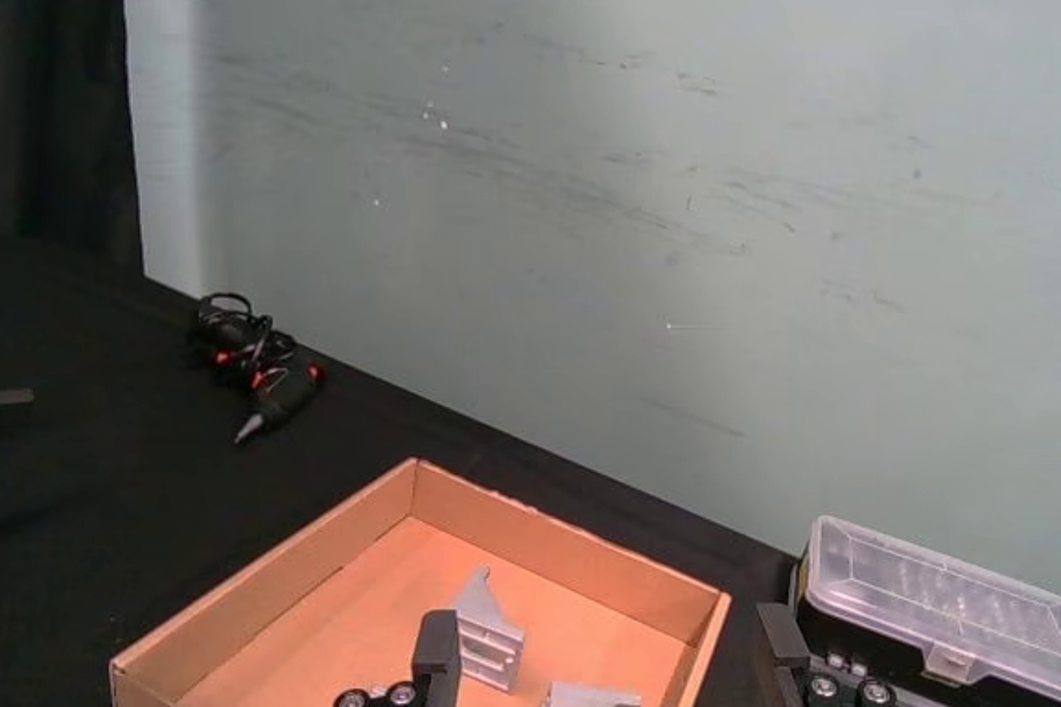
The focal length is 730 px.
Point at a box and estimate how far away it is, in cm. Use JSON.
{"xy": [227, 691], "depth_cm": 31.1}
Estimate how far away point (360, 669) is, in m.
0.34
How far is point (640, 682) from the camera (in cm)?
36.7
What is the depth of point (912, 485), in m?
0.71
